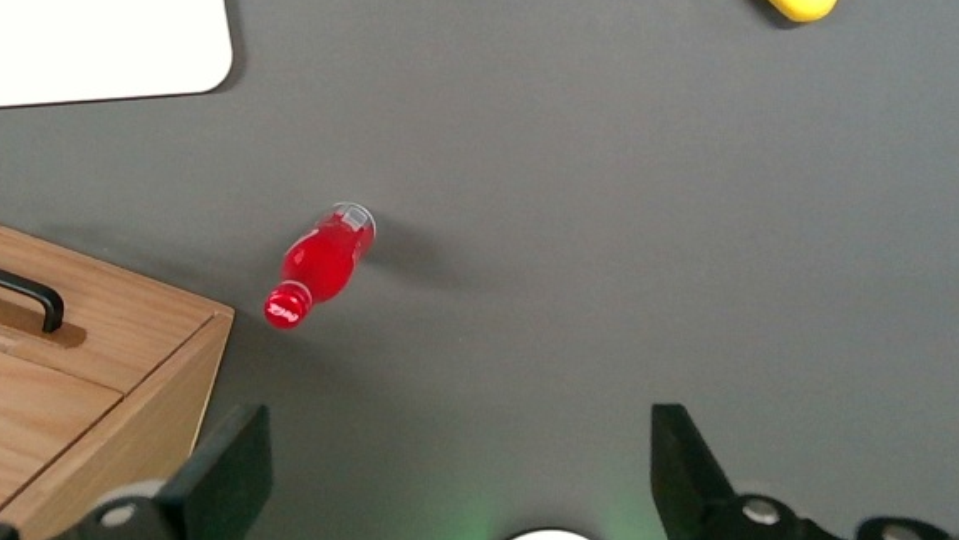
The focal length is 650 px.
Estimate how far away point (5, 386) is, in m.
0.423
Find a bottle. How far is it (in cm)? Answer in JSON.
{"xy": [321, 262], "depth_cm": 49.1}
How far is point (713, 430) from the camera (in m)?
0.663
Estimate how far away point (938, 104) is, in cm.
58.1
